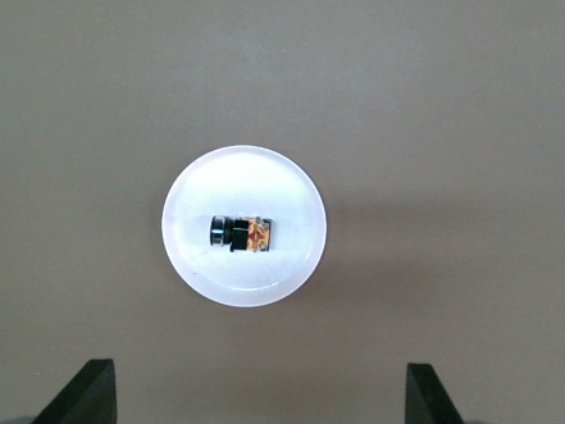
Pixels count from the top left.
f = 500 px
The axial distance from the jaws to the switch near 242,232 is 38 cm.
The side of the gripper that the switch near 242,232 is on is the left.
